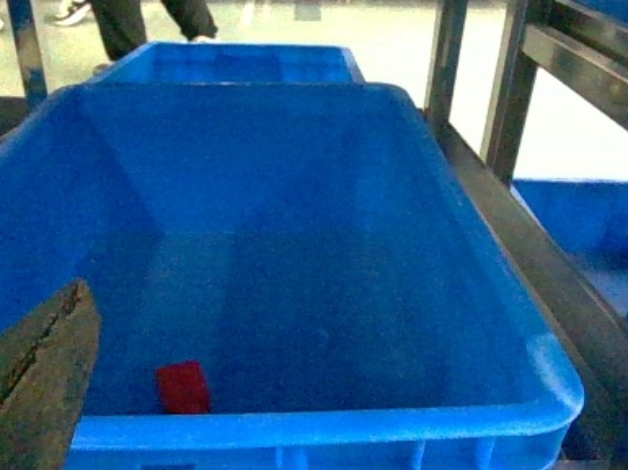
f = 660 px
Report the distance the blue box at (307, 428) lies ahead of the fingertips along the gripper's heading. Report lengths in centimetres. 8.2 cm
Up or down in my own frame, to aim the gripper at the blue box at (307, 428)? down
